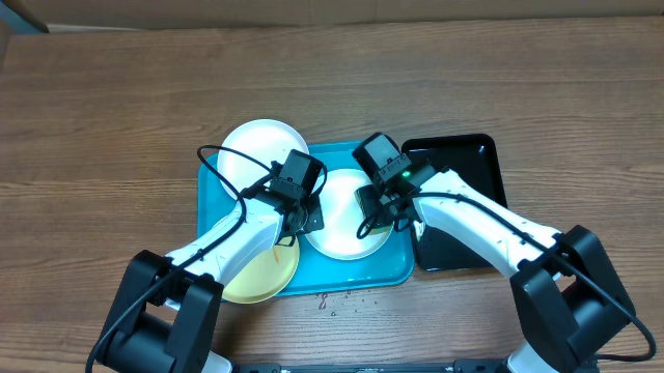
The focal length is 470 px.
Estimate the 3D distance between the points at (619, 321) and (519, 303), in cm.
9.8
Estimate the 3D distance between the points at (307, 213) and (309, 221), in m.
0.014
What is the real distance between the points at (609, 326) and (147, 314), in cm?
45.8
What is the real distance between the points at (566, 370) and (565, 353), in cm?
3.2
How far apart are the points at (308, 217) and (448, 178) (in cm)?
30.2
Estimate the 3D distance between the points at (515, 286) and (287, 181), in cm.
36.1
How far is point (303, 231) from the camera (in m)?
0.817
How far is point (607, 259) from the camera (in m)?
0.455
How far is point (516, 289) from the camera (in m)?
0.456
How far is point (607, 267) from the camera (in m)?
0.455
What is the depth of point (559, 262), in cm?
48.2
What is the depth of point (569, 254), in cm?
48.5
